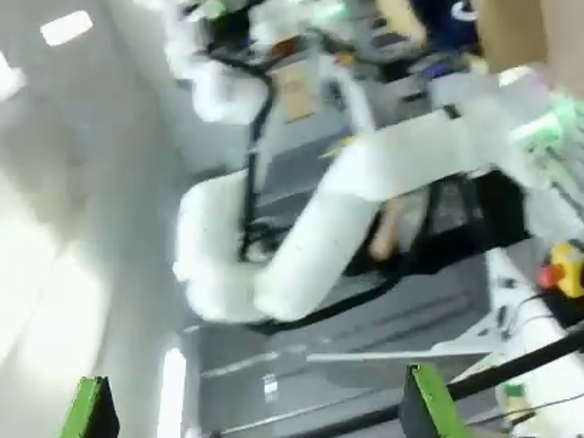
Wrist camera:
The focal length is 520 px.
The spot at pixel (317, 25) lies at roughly 2.19 meters from the camera.
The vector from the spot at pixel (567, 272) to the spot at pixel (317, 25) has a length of 1.68 meters.
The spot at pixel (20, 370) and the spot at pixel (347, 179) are 1.92 meters apart.
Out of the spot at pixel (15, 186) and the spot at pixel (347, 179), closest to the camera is the spot at pixel (347, 179).
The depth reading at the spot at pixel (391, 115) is 2.48 meters.
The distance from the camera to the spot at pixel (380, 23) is 2.19 meters.
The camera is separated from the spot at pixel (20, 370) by 2.05 meters.
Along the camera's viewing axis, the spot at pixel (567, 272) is 0.85 meters out.
